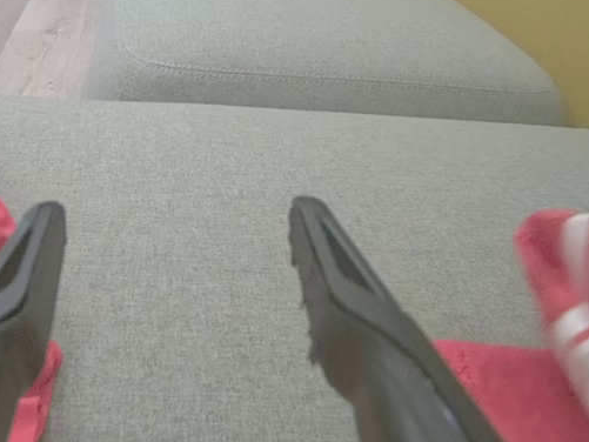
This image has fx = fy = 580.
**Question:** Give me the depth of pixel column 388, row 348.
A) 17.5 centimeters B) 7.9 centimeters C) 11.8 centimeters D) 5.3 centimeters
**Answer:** B

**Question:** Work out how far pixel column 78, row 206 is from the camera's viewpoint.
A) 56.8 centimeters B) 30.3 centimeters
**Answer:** B

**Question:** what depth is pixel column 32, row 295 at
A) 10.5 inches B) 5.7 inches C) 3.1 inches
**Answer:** C

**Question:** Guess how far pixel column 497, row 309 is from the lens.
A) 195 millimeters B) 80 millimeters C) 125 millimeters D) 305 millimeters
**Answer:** D

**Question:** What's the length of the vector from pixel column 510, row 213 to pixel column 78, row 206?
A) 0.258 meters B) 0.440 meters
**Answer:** A

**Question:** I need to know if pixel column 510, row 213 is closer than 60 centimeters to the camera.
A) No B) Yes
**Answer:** B

